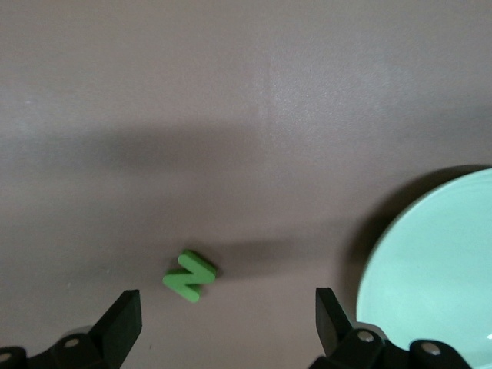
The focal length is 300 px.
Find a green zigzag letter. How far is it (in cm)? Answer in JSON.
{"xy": [185, 280], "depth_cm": 22.3}
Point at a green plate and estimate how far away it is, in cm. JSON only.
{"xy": [426, 290], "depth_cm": 23.2}
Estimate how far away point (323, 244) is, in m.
0.226
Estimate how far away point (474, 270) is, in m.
0.230
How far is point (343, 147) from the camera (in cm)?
21.2
